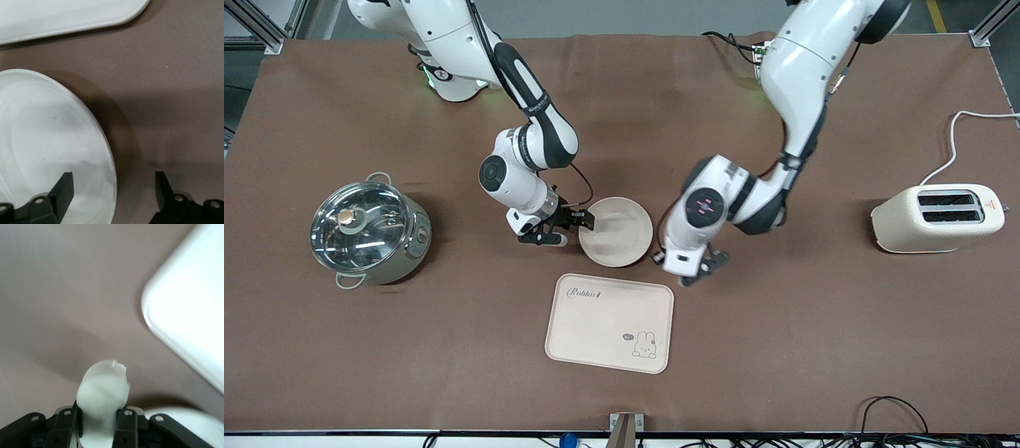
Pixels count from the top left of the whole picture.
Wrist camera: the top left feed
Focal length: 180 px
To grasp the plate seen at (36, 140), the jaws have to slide left.
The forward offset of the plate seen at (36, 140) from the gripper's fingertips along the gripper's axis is 1.8 inches.
